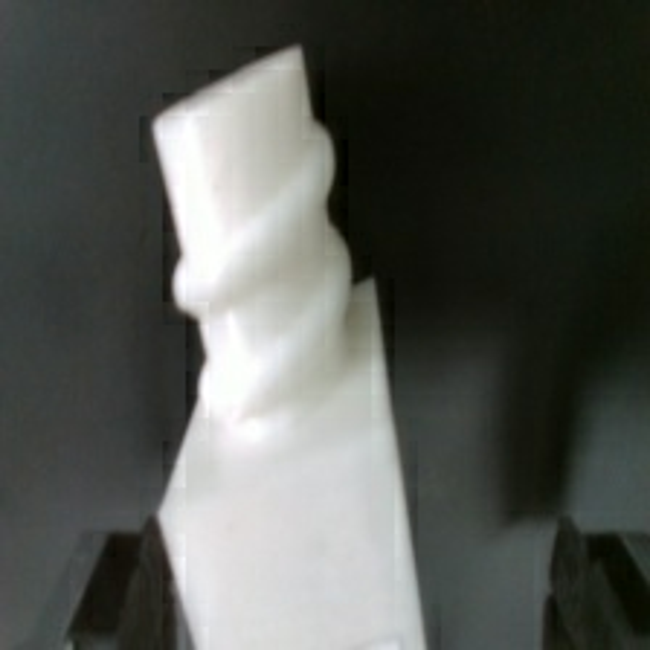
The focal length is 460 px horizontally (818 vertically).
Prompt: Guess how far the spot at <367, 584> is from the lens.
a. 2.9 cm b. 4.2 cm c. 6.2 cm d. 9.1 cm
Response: c. 6.2 cm

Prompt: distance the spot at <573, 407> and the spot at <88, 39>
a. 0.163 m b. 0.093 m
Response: b. 0.093 m

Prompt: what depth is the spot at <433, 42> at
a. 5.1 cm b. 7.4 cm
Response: b. 7.4 cm

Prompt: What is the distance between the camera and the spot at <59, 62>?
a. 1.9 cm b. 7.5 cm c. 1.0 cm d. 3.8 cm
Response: b. 7.5 cm

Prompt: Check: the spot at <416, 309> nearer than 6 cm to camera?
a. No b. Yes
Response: a. No

